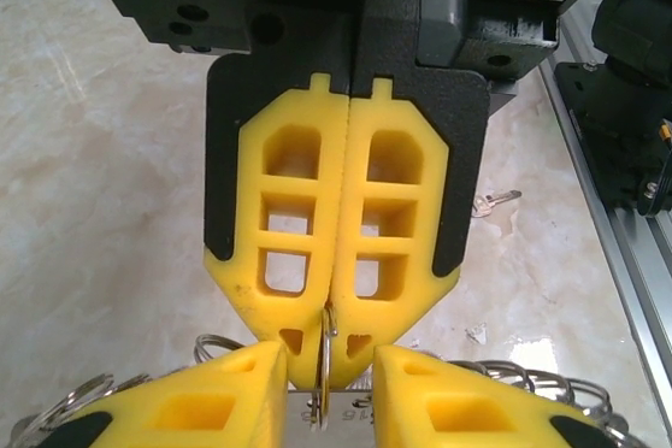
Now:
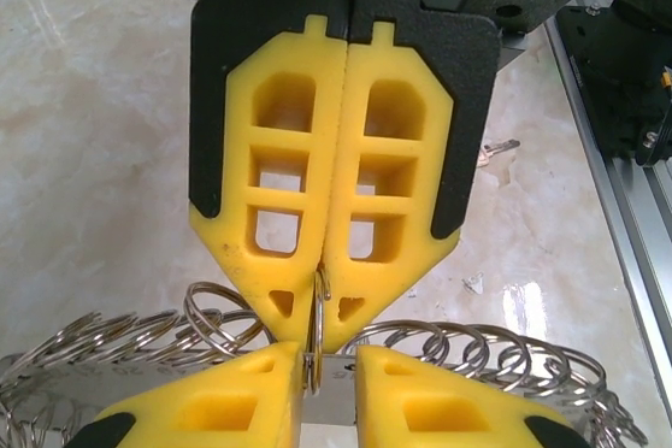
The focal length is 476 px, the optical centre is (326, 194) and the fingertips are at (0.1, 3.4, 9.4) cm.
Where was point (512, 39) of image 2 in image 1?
[503, 85]
